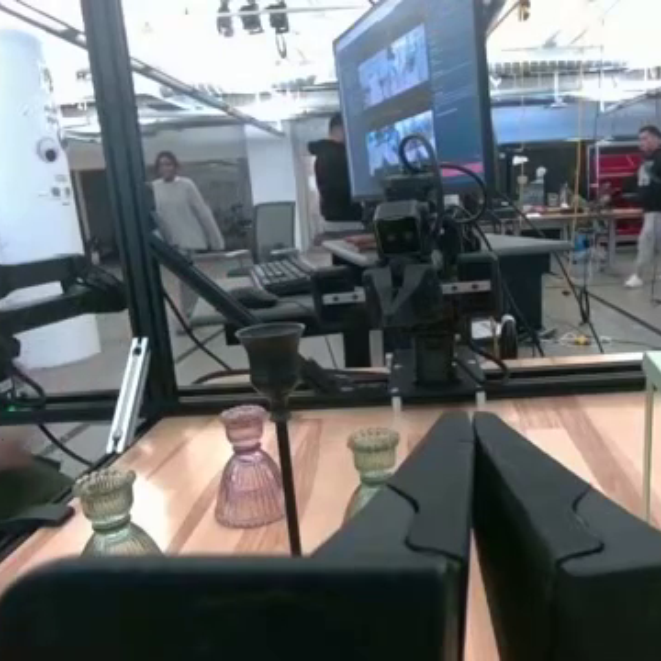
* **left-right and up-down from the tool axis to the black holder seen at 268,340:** 7.6 centimeters left; 4.1 centimeters down
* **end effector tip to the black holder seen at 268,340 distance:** 17.6 centimeters
